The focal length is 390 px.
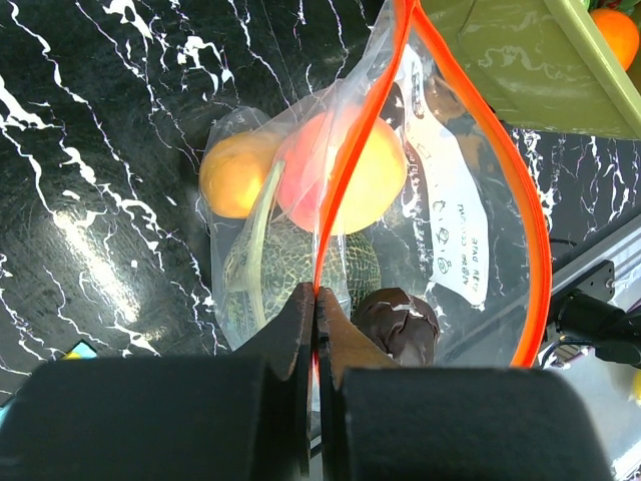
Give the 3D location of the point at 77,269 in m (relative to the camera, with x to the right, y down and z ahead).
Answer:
(-0.189, 0.019, 0.299)

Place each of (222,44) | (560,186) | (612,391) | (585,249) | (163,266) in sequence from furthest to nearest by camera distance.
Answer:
(612,391), (585,249), (560,186), (163,266), (222,44)

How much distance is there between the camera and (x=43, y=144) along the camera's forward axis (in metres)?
0.269

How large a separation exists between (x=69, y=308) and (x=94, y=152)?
0.404 ft

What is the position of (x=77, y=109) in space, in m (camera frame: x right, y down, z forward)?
(-0.172, -0.095, 0.272)

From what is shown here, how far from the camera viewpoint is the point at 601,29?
339 millimetres

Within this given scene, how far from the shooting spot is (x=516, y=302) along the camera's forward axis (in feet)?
1.730

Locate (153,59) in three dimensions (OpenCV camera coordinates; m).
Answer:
(-0.123, -0.135, 0.282)

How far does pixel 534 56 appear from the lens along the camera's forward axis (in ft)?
0.898

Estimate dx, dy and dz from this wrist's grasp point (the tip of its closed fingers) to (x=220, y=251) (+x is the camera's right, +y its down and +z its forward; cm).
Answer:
(-8.6, -1.3, 19.1)

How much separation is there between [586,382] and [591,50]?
0.615 meters

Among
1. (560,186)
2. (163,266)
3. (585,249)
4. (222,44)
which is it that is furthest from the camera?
(585,249)

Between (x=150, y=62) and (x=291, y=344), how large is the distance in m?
0.275

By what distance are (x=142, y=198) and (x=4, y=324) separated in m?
0.137

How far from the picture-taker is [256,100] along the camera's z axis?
0.319m

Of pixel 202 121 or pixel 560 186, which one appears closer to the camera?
pixel 202 121

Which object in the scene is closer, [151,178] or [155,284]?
[151,178]

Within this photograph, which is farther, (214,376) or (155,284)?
(155,284)

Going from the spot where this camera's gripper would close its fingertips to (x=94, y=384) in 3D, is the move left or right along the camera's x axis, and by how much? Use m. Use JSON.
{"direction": "left", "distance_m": 0.018}

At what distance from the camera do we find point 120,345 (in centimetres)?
32.7

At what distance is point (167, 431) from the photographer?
0.031 m

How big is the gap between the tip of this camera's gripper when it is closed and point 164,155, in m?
0.214

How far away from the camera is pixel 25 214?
0.276m

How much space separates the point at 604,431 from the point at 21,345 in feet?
2.970

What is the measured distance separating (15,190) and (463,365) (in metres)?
0.509

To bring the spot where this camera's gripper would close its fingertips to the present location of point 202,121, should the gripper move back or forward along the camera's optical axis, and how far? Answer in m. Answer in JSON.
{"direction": "forward", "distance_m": 0.158}

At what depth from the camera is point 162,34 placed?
0.920ft
